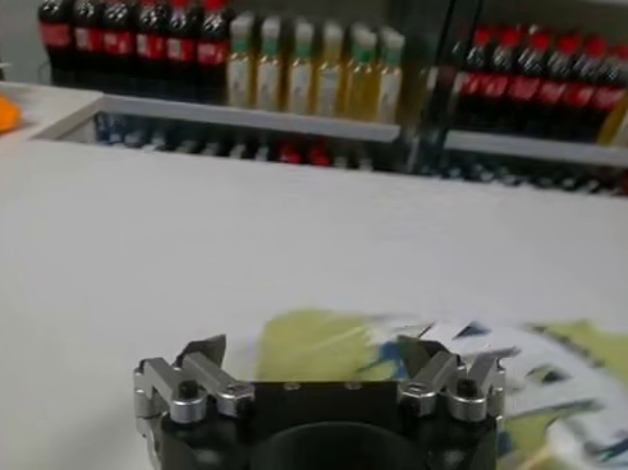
1. Which sits closer to the camera, the shirt at 326,346 or the point at 572,171, in this frame?
The shirt at 326,346
2. Which sits closer to the camera, the point at 626,97 or the point at 164,282, in this frame?
The point at 164,282
3. Which sits closer to the camera, the point at 280,81 or the point at 375,271, in this frame?
The point at 375,271
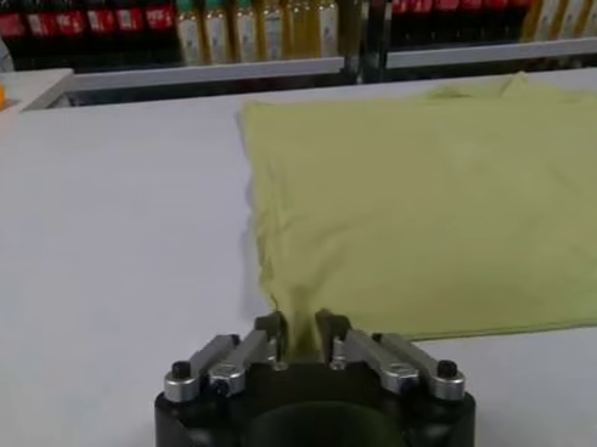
4. Which sits closer to the camera, the point at 9,385 or the shirt at 458,207, in this frame?
The point at 9,385
5. Which sits closer to the camera, the point at 189,315 or the point at 44,203, in this frame?
The point at 189,315
6. Which sits closer to the camera, the point at 214,17 or the point at 99,141, in this frame?
The point at 99,141
